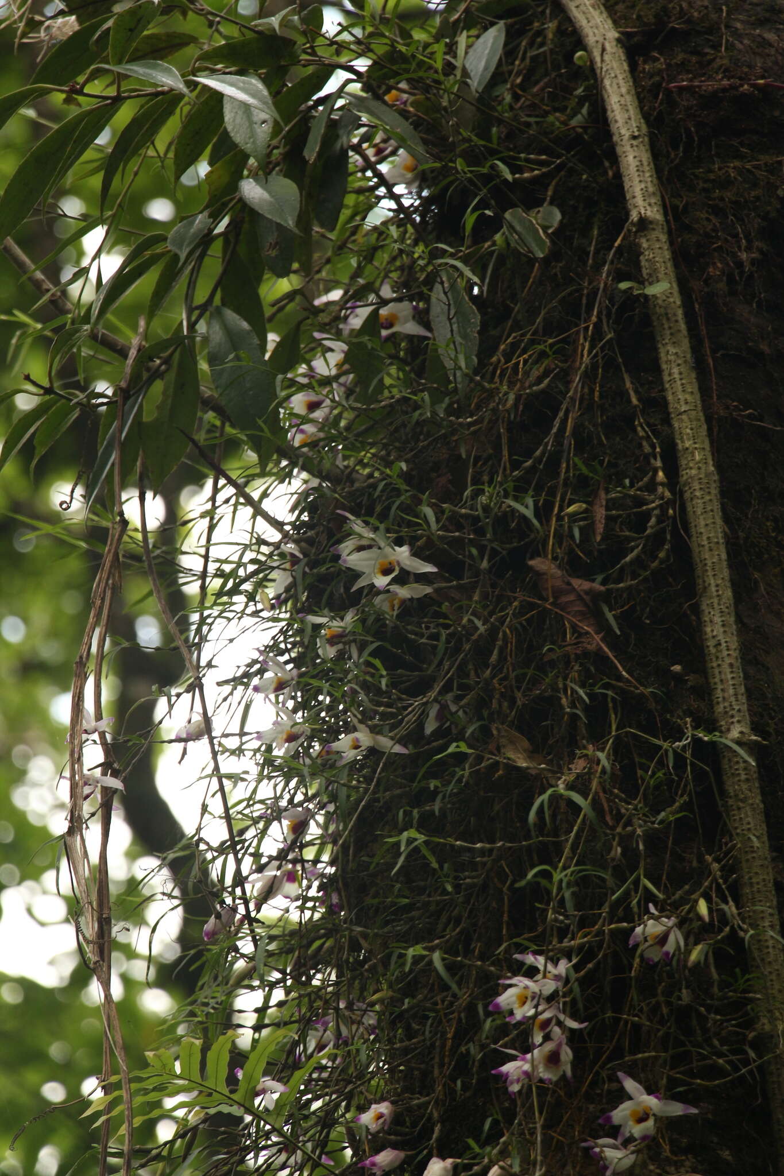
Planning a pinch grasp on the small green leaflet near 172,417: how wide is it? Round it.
~0.03 m

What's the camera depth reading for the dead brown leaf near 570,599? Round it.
~0.78 m

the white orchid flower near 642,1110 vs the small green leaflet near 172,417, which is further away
the small green leaflet

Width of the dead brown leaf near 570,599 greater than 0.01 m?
yes

